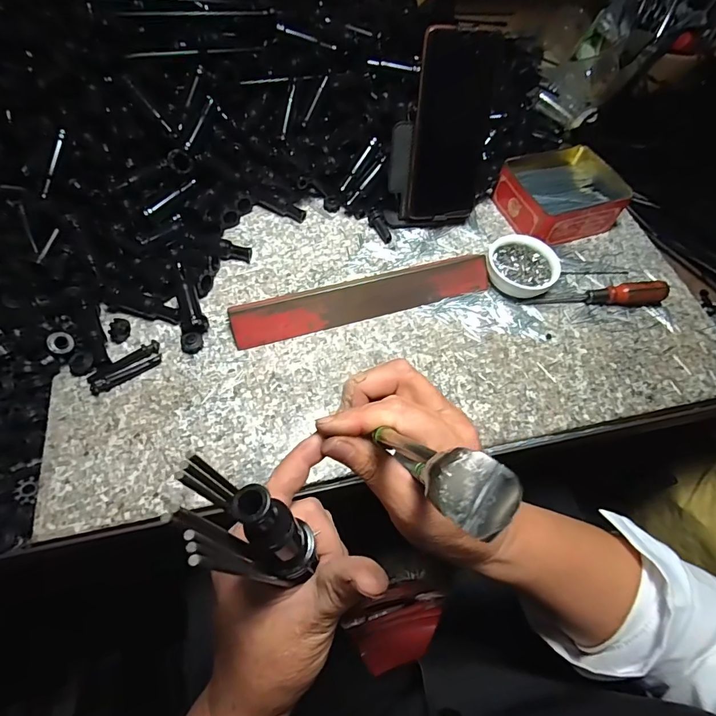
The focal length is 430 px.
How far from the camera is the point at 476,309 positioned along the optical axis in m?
0.44

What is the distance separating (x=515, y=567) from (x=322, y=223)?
1.268ft

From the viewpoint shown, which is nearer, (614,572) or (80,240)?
(614,572)

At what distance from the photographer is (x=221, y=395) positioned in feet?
1.20

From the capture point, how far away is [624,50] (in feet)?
1.90

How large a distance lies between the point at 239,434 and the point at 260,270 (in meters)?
0.18

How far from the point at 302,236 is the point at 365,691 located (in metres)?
0.48

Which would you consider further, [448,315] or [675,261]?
[675,261]

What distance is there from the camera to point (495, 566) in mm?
247

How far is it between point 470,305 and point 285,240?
21.0 centimetres

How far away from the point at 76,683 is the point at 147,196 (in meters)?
1.04

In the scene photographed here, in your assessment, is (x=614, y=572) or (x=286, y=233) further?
(x=286, y=233)

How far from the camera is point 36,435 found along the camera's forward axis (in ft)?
1.09

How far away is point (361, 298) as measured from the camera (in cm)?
42.0

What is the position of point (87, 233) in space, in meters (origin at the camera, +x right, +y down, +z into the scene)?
(-0.249, -0.114, 0.392)

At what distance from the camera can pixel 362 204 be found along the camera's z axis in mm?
482

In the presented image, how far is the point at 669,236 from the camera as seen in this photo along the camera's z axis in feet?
1.78

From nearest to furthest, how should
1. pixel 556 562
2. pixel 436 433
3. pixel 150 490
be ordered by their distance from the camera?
pixel 436 433 < pixel 556 562 < pixel 150 490

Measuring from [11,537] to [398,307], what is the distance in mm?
366

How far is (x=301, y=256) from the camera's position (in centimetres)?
45.6

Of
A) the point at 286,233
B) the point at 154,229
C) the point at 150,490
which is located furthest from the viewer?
the point at 286,233

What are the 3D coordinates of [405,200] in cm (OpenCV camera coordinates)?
(5.2, -17.3, 46.6)

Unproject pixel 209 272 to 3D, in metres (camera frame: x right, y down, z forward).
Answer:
(-0.143, -0.083, 0.411)
